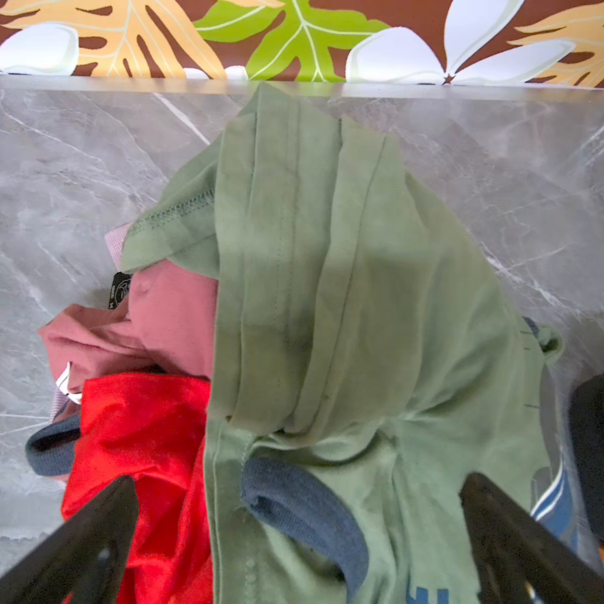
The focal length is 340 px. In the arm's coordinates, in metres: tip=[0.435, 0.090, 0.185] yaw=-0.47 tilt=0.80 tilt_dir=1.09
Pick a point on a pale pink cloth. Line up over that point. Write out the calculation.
Pale pink cloth: at (159, 330)
Going straight down, the gripper lands at: (293, 467)
Offset right in the image ≈ -0.076 m
Offset up in the image ≈ 0.065 m
Image right, in the arm's axes = (cos(yaw), sin(yaw)) = (cos(-0.47), sin(-0.47)) = (0.892, -0.453)
Image up, in the arm's axes = (-sin(yaw), cos(yaw)) = (0.453, 0.892)
Move = offset right × image right + offset up × image up = -0.076 × (0.892, -0.453) + 0.065 × (0.453, 0.892) = (-0.038, 0.092) m
New position = tip + move = (0.435, 0.090) + (-0.038, 0.092) = (0.397, 0.182) m
Length of the move = √((-0.038)² + 0.092²) = 0.100 m
Lined up to begin with (within 0.02 m)? 0.100 ≥ 0.02, so no
